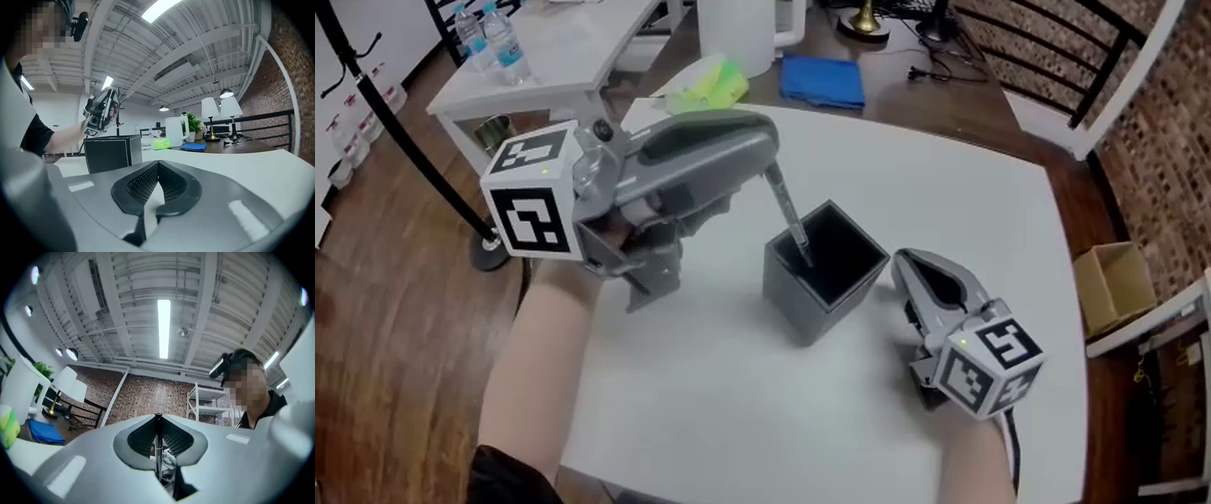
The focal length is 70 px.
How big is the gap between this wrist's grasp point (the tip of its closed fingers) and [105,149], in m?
0.114

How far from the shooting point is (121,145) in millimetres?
148

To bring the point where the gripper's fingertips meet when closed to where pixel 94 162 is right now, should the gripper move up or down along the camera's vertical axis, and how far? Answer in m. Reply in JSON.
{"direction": "down", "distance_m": 0.035}

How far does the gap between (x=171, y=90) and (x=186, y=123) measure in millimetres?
3582

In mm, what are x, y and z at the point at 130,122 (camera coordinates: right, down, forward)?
(-1442, -122, 3704)

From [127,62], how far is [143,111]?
2794 millimetres

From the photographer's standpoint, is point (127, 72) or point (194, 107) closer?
point (127, 72)

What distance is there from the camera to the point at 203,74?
7.863 feet

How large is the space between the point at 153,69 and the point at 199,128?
2.148 meters

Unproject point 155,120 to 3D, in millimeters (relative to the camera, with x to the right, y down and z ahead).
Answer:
(-152, -315, 4821)

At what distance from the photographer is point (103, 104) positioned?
0.612 feet

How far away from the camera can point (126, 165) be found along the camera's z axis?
14.5 centimetres

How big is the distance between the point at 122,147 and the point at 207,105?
70.3cm

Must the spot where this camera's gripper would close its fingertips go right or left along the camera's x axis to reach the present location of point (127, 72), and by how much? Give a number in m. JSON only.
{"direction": "left", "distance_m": 1.013}

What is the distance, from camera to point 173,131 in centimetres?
56.4

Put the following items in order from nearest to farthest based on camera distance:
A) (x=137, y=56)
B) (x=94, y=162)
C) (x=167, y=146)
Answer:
(x=94, y=162) → (x=167, y=146) → (x=137, y=56)

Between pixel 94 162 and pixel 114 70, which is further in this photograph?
pixel 114 70

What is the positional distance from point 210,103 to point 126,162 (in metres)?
0.725

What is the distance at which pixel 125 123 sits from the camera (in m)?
3.543

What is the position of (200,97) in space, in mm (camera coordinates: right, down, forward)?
(2560, -1659, 3990)

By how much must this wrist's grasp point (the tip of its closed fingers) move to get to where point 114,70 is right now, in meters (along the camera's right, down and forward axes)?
(-1.393, -1.808, 1.794)

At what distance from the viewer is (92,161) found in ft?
0.429

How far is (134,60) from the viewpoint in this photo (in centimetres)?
169.9

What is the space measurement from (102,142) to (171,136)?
0.487 m

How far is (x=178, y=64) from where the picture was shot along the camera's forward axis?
1904 mm

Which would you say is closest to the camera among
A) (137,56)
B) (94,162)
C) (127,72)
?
(94,162)
